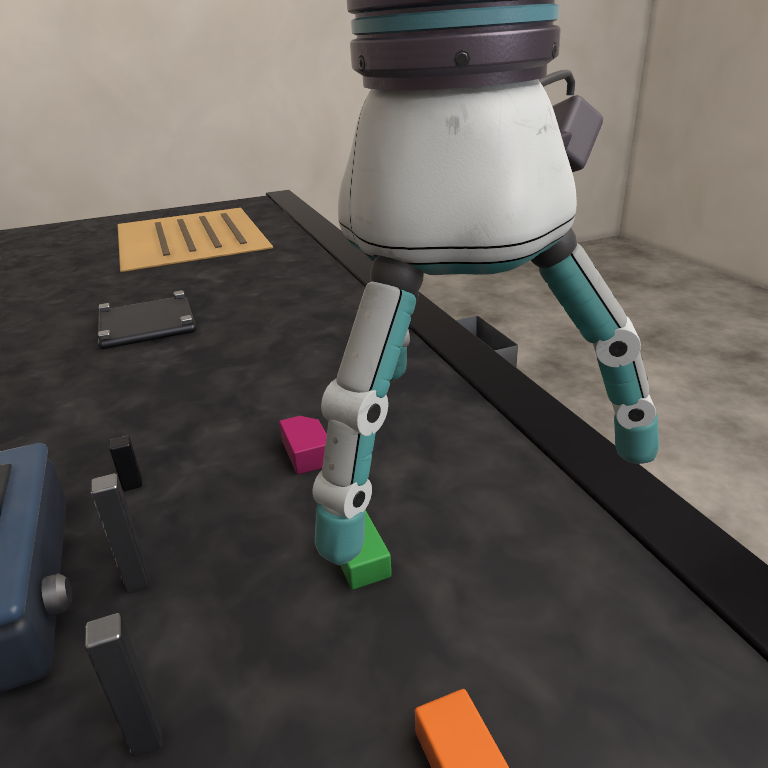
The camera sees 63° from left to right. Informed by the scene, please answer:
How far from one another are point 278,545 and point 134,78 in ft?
8.508

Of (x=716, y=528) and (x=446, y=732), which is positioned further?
(x=716, y=528)

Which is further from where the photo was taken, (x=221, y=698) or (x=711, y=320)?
(x=711, y=320)

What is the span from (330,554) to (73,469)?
0.445m

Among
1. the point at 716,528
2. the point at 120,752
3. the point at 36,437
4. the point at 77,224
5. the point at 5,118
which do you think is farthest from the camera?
the point at 5,118

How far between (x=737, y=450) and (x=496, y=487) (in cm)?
164.5

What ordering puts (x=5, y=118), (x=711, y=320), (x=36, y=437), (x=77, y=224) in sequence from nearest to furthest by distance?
1. (x=36, y=437)
2. (x=77, y=224)
3. (x=5, y=118)
4. (x=711, y=320)

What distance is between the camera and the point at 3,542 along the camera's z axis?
1.264ft

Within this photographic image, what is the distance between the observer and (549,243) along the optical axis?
18.6 cm

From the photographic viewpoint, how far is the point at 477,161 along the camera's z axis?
0.166 metres

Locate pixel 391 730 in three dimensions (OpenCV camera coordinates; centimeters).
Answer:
(0.4, 18.7, 33.4)

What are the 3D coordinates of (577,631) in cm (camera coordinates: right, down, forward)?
(12.0, 15.3, 38.3)

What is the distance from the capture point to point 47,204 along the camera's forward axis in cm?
256.4

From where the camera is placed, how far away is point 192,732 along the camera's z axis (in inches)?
13.33

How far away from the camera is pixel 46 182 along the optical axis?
2.528 m

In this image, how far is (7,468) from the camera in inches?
17.60

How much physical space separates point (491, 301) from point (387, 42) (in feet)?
9.277

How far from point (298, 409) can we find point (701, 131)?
3180 mm

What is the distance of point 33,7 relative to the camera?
7.440ft

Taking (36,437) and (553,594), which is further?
(36,437)

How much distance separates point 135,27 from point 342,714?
275.7cm

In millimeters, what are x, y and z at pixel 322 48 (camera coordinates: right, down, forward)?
(-266, -1452, 2681)

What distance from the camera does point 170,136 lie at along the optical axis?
2618mm
